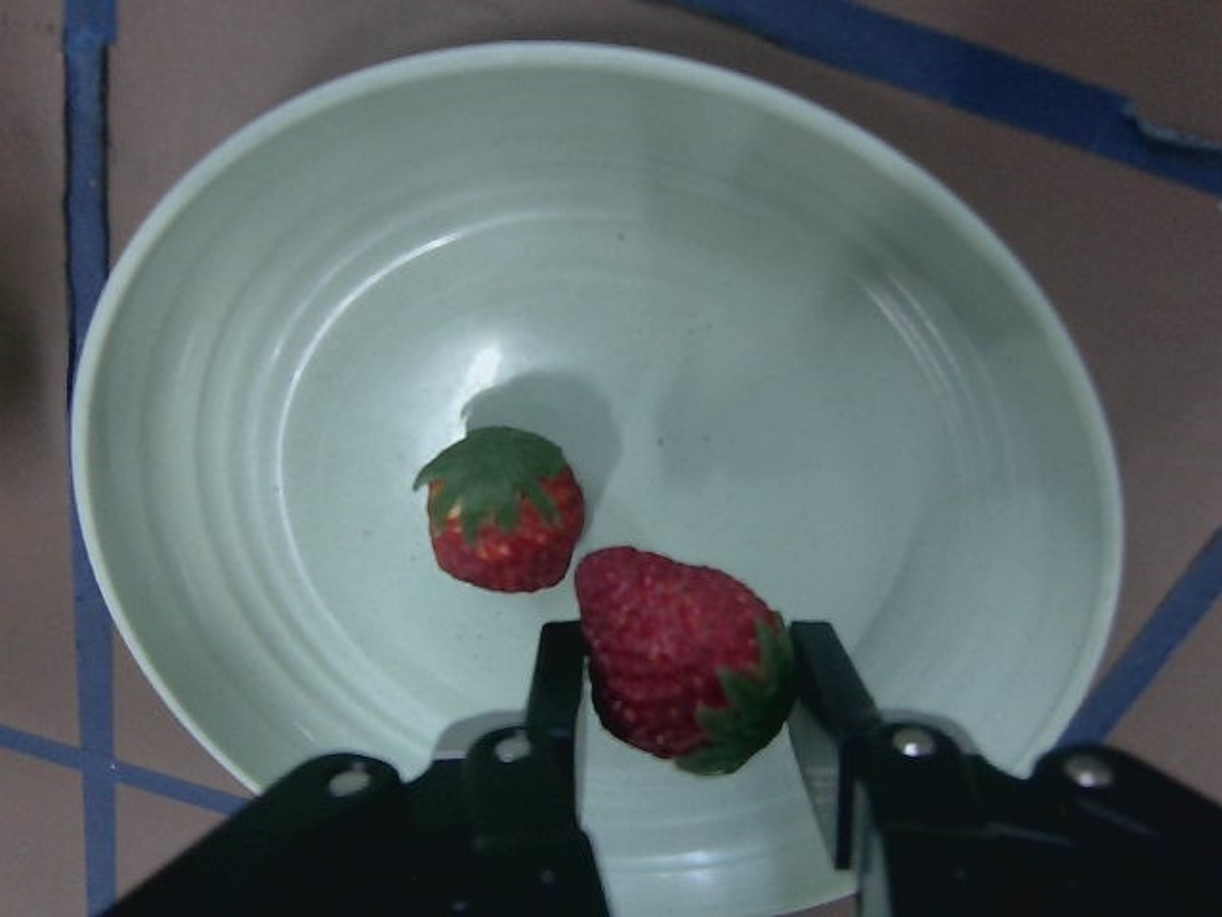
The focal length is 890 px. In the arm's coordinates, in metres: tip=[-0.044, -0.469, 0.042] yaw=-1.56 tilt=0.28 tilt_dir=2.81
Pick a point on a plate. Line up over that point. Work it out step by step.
Plate: pixel (804, 383)
Where the gripper would land: (690, 673)
Gap right in the picture ≈ 0.019 m
Gap up in the picture ≈ 0.043 m
Picture right, in the arm's axes = (cos(yaw), sin(yaw)) = (cos(-1.56), sin(-1.56)) = (0.011, -1.000)
Picture up, in the arm's axes = (-sin(yaw), cos(yaw)) = (1.000, 0.011)
Move = gap right × picture right + gap up × picture up = 0.019 × (0.011, -1.000) + 0.043 × (1.000, 0.011) = (0.043, -0.019) m
Target = tip + move = (-0.044, -0.469) + (0.043, -0.019) = (-0.001, -0.488) m
Length of the move = √(0.043² + (-0.019)²) = 0.047 m
Lined up already (within 0.02 m)? 0.047 ≥ 0.02, so no
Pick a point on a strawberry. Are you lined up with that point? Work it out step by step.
Strawberry: pixel (690, 650)
Where the gripper would land: (690, 673)
Gap right in the picture ≈ 0.001 m
Gap up in the picture ≈ 0.017 m
Picture right, in the arm's axes = (cos(yaw), sin(yaw)) = (cos(-1.56), sin(-1.56)) = (0.011, -1.000)
Picture up, in the arm's axes = (-sin(yaw), cos(yaw)) = (1.000, 0.011)
Move = gap right × picture right + gap up × picture up = 0.001 × (0.011, -1.000) + 0.017 × (1.000, 0.011) = (0.017, -0.001) m
Target = tip + move = (-0.044, -0.469) + (0.017, -0.001) = (-0.027, -0.470) m
Length of the move = √(0.017² + (-0.001)²) = 0.017 m
Lined up (within 0.02 m)? 0.017 < 0.02, so yes
